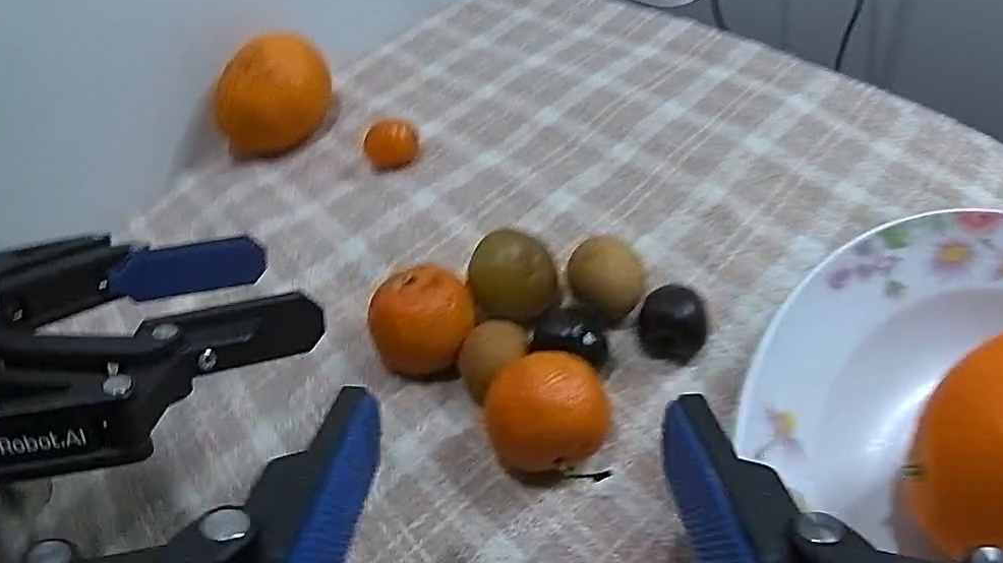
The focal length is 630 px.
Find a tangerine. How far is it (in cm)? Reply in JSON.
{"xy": [422, 316], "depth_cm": 20.4}
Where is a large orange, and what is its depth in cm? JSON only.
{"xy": [270, 101], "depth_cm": 31.9}
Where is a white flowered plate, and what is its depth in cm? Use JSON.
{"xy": [846, 367], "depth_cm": 16.6}
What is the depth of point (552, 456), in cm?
16.9
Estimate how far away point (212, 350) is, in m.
0.148
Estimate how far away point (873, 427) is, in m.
0.159
